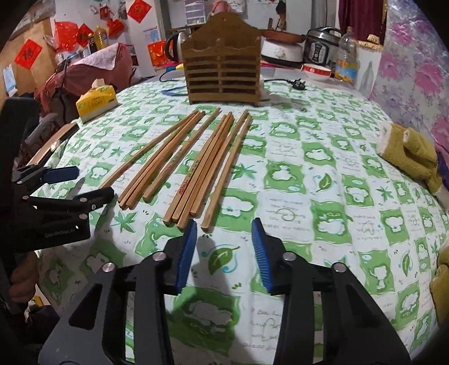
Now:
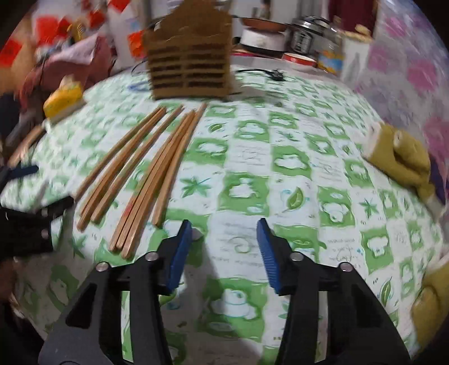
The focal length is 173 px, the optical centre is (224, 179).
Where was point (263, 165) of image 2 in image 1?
[297, 156]
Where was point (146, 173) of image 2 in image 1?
[196, 160]
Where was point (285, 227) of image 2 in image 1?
[319, 203]
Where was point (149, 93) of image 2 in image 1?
[185, 97]
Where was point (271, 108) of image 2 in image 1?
[297, 113]
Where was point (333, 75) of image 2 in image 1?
[349, 84]
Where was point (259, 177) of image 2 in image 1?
[294, 165]
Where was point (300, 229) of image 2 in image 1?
[331, 204]
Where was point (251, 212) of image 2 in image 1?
[292, 190]
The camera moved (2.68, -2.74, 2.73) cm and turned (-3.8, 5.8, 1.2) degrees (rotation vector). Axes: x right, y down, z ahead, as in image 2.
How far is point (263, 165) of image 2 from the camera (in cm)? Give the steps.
Match in image 1: (297, 156)
Lens distortion: too large to triangulate
Estimated depth ≈ 17.0 cm
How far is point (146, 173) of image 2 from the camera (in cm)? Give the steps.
Match in image 1: (196, 160)
Lens distortion: too large to triangulate
Estimated depth ≈ 16.1 cm
